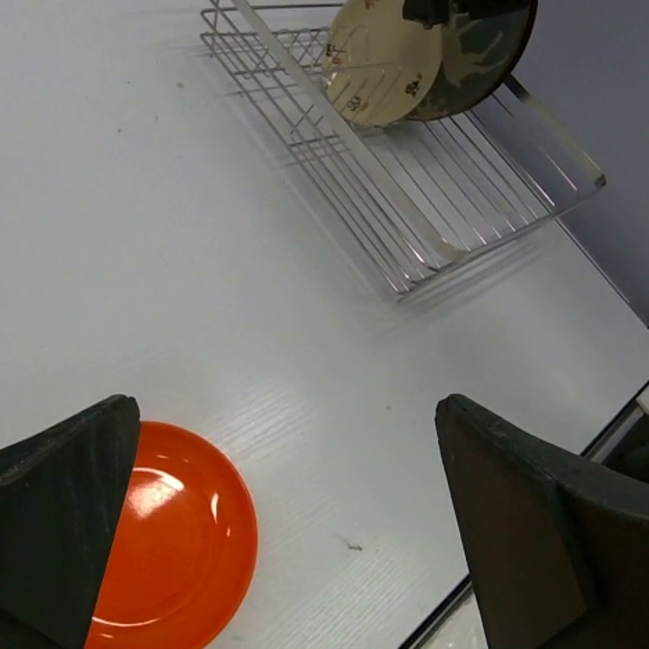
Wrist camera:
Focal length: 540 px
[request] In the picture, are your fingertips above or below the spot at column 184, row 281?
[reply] below
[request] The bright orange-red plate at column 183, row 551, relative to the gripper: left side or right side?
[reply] left
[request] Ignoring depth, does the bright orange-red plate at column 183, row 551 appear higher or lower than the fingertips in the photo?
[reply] lower
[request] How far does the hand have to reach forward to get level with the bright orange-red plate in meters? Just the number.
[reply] 0.034
